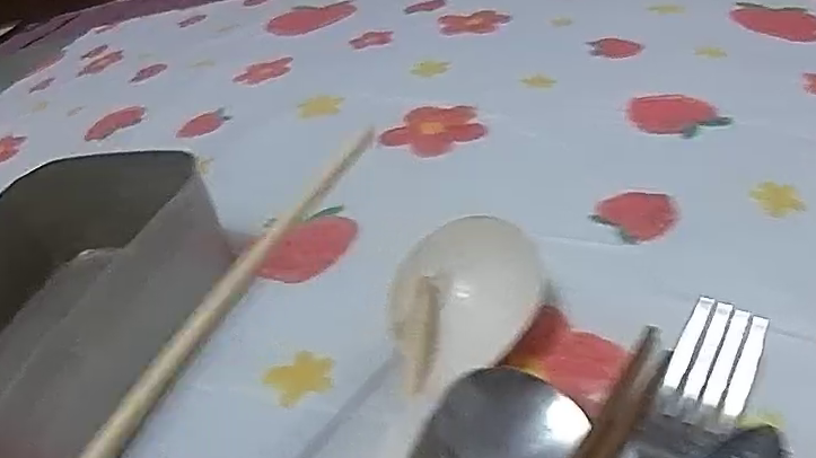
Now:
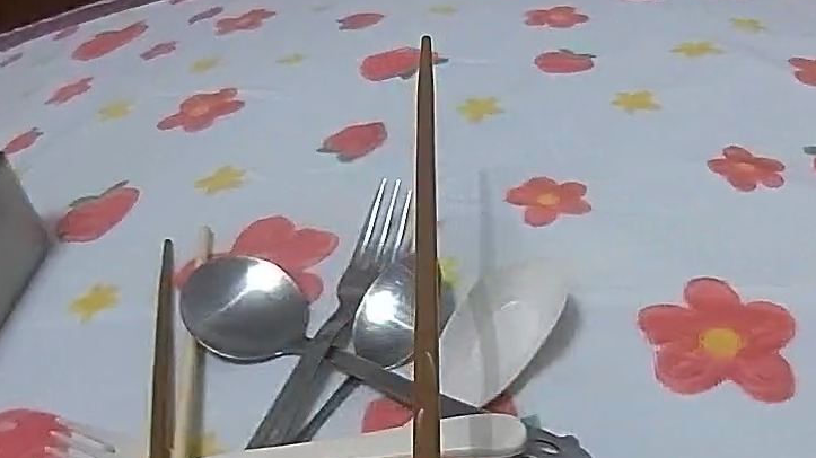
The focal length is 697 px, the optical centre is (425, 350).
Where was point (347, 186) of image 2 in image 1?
[633, 279]
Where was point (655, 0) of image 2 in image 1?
out of view
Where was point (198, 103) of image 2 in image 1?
[427, 118]
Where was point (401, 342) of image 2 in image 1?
out of view
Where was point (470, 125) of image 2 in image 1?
[770, 220]
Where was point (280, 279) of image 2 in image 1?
[571, 418]
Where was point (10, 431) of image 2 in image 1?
out of view
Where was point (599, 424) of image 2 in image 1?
out of view
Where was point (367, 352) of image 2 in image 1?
out of view
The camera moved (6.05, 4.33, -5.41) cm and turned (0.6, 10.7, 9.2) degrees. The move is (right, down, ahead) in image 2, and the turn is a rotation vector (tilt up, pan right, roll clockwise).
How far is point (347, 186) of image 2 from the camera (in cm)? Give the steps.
Same point in image 1: (633, 279)
Lens distortion: too large to triangulate
Depth ≈ 31.0 cm
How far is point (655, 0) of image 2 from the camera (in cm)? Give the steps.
Same point in image 1: out of view, so can't triangulate
Depth ≈ 43.8 cm
